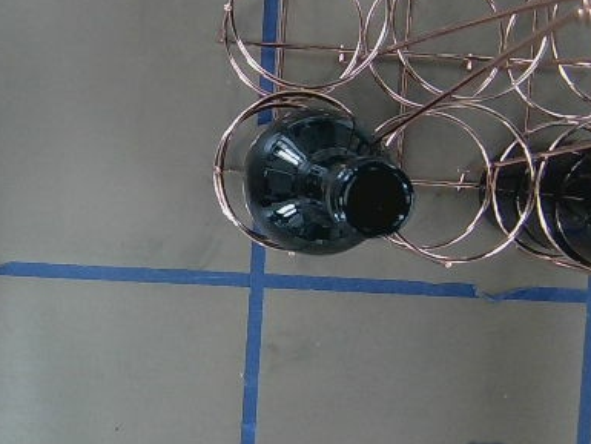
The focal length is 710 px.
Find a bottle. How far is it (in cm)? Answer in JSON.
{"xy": [326, 192], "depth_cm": 25.6}
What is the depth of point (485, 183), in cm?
48.1
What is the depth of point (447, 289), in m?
0.496
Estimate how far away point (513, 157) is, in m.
0.436
